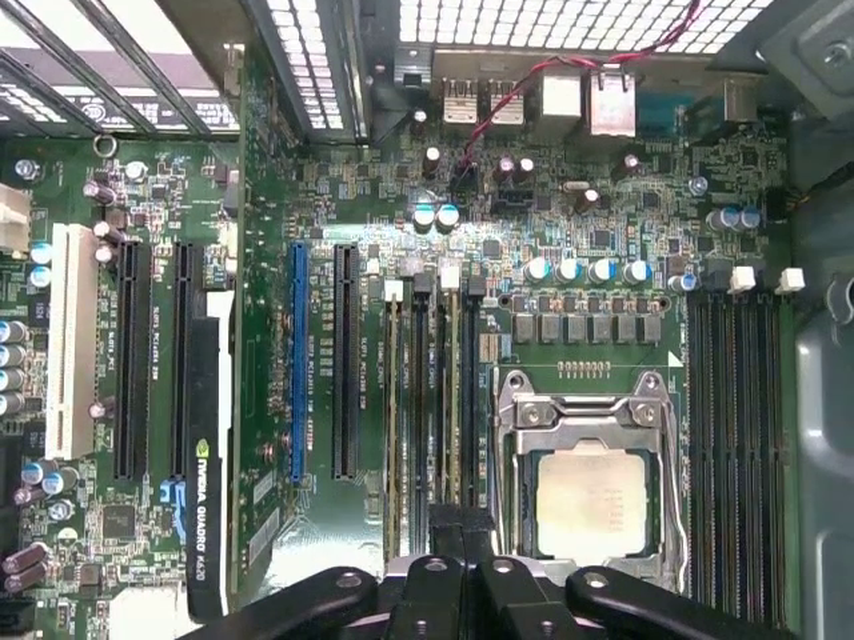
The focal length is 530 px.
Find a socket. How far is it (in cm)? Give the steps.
Pixel: (587, 495)
Endpoints: (510, 479), (677, 479)
Size in the image = 677 - 510 = 167 px
Physical size: about 6.7 cm
Depth = focal length * physical size / size in the image = 530 * 6.7 / 167 = 21.3 cm
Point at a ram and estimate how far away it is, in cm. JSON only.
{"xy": [454, 402], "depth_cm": 20.9}
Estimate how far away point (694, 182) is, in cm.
21.9
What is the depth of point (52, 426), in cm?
18.8
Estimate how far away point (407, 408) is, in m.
0.208
